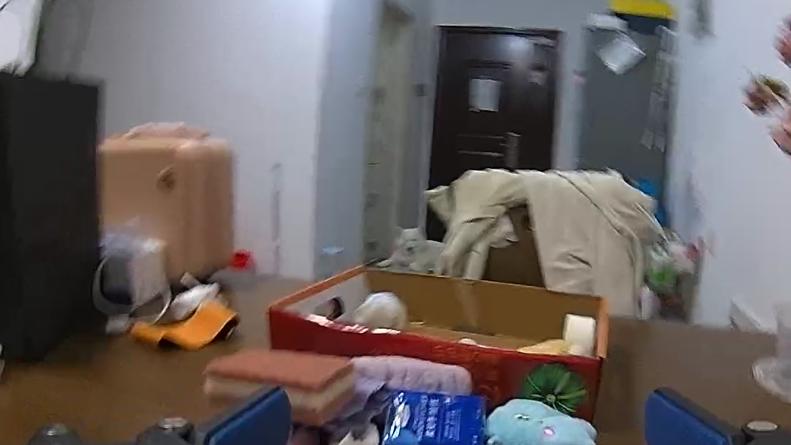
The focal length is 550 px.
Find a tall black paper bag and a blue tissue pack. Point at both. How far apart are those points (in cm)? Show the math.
Tall black paper bag: pixel (23, 211), depth ≈ 43.6 cm
Blue tissue pack: pixel (436, 427), depth ≈ 40.3 cm
Offset across the image ≈ 49.2 cm
Depth offset = 43.6 − 40.3 = 3.3 cm
Straight-line distance = √(offset across the image² + depth offset²) = √(49.2² + 3.3²) = 49.3 cm
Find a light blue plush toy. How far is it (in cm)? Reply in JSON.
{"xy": [542, 434], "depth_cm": 39.4}
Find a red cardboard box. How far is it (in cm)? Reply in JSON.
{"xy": [439, 357], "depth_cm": 47.8}
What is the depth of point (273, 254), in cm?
313.5
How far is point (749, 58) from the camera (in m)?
1.51
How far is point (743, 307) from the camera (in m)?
1.48
